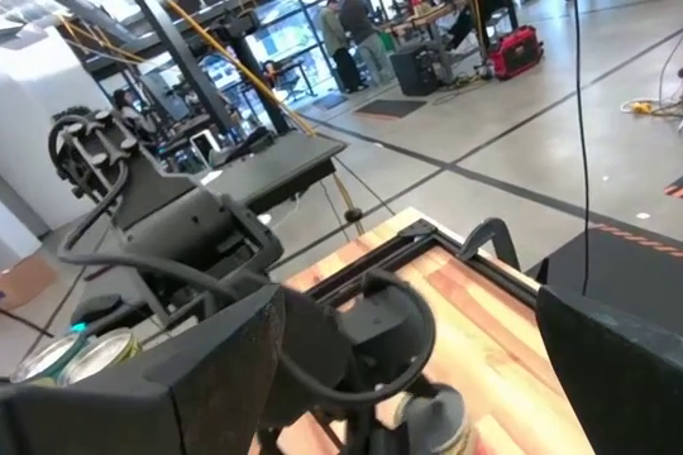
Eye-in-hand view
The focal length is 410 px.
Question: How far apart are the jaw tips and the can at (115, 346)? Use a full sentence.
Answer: The distance from the fingertips to the can at (115, 346) is 15 inches.

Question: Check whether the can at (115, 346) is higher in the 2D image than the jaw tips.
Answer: No.

